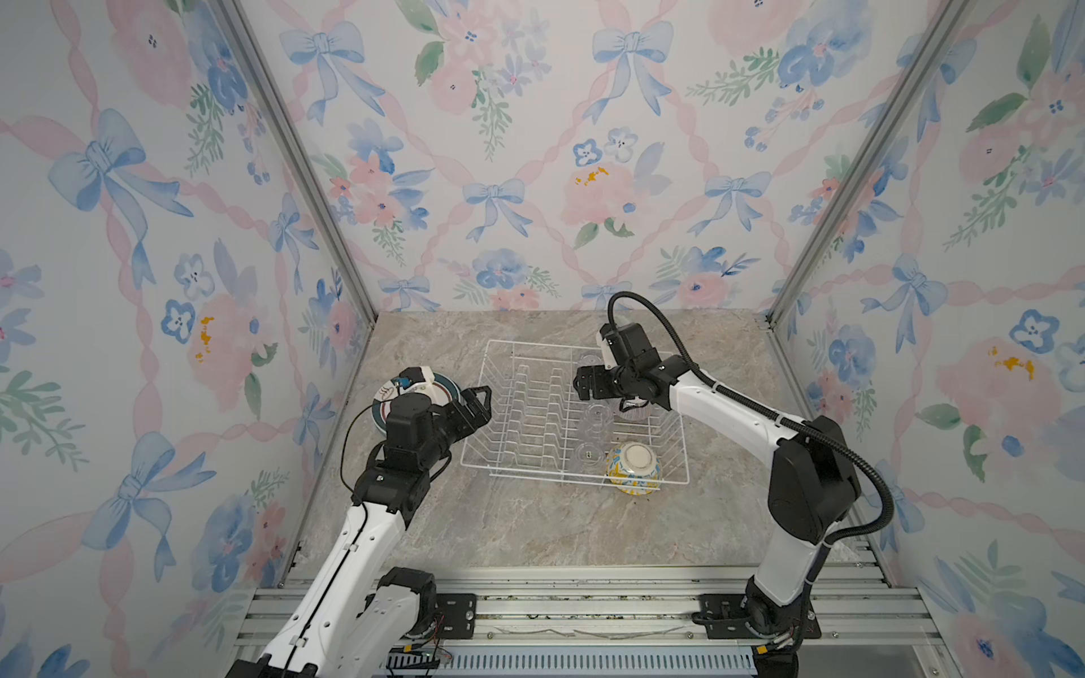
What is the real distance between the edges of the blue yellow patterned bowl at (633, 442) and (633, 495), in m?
0.108
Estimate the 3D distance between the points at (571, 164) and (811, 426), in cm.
71.3
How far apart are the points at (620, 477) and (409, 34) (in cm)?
91.2
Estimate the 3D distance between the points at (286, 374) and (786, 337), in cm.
128.1
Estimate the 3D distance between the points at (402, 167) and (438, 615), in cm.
90.4
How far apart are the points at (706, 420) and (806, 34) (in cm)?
71.1
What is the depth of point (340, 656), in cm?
43.9
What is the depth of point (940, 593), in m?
0.739
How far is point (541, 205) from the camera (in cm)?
99.8
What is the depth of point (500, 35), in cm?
74.9
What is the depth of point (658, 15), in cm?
72.8
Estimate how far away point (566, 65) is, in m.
0.784
